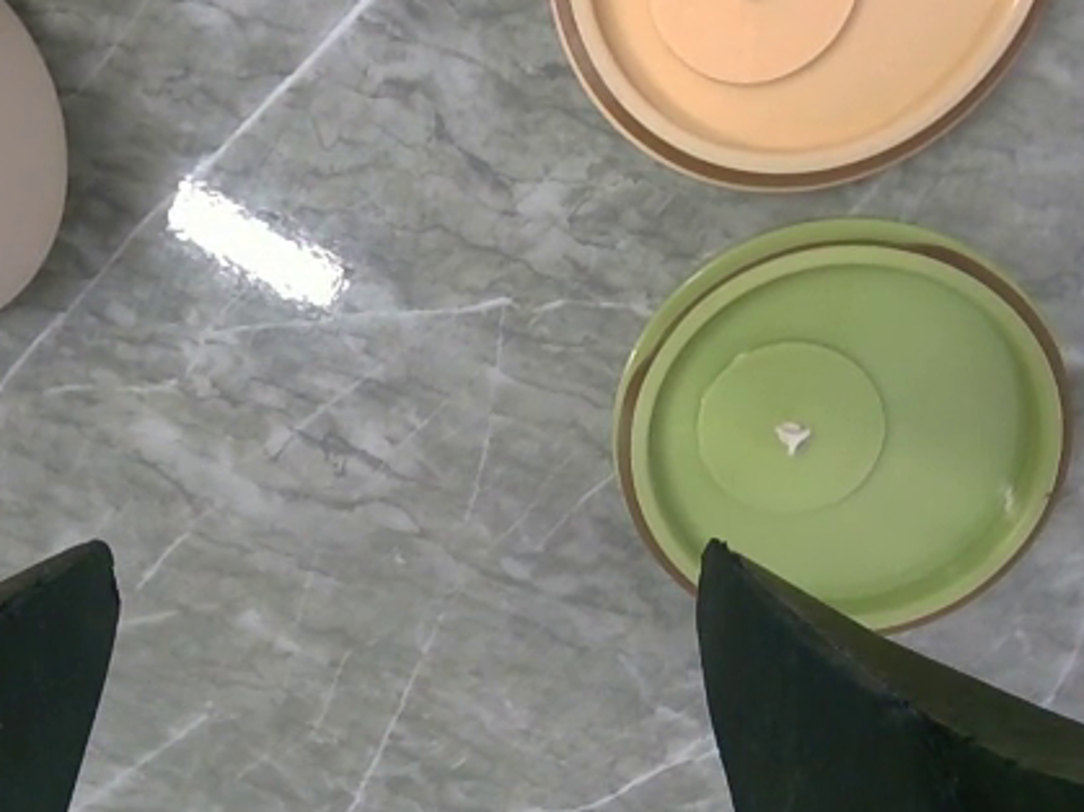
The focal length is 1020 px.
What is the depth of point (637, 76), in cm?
24.9
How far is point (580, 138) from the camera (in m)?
0.26
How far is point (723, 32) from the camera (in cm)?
23.8
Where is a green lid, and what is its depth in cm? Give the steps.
Position in the image: (844, 404)
Opposite edges: (630, 368), (1064, 465)
Size in pixels = √((1064 − 630)² + (465 − 368)²) = 445 px
True size ≈ 11.0 cm
Depth = focal length × true size ÷ size in pixels = 1020 × 11.0 ÷ 445 = 25.2 cm
